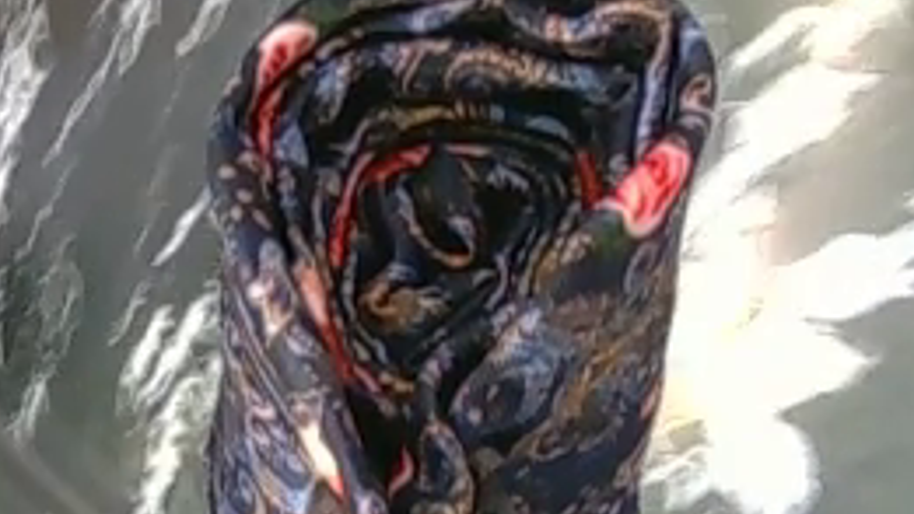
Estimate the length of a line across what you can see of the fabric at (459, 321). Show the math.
Real span ≈ 4.4 cm
Endpoints: (226, 280), (660, 357)
Span in pixels = √((660 − 226)² + (357 − 280)²) = 441 px
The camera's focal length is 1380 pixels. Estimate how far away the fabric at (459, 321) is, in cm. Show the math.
Depth = focal length × real span / span in pixels = 1380 × 4.4 / 441 = 13.8 cm
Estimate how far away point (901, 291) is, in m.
0.322
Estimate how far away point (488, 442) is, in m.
0.127
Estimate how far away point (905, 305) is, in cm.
32.2
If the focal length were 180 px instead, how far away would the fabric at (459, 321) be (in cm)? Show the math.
Depth = focal length × real span / span in pixels = 180 × 4.4 / 441 = 1.8 cm
